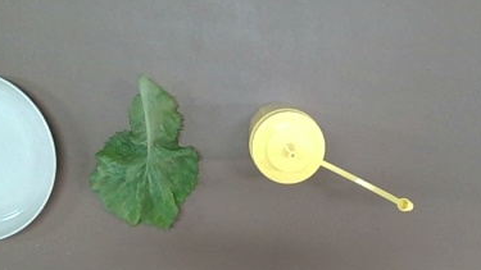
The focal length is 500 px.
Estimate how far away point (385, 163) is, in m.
0.582
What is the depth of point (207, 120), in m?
0.572
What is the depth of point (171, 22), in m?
0.553
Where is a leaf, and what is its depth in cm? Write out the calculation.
Position in the image: (144, 175)
Edge pixels: (119, 215), (179, 112)
Size in pixels = √((179 − 119)² + (215 − 112)²) = 119 px
Real size ≈ 13.9 cm
Depth = focal length × real size / size in pixels = 500 × 13.9 / 119 = 58.4 cm
